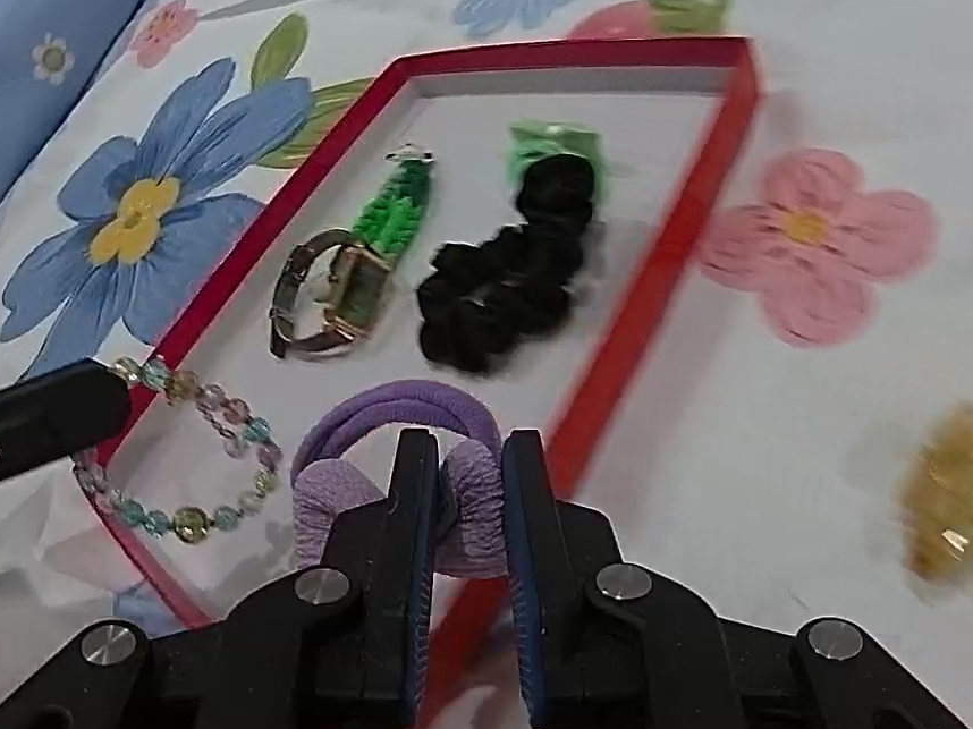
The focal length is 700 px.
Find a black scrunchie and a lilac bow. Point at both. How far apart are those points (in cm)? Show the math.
Black scrunchie: pixel (493, 291), depth ≈ 24.7 cm
Lilac bow: pixel (330, 485), depth ≈ 13.0 cm
Offset across the image ≈ 5.0 cm
Depth offset = 24.7 − 13.0 = 11.7 cm
Total distance = √(offset across the image² + depth offset²) = √(5.0² + 11.7²) = 12.7 cm
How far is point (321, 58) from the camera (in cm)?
44.6
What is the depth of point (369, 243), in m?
0.317
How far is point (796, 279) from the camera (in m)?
0.210
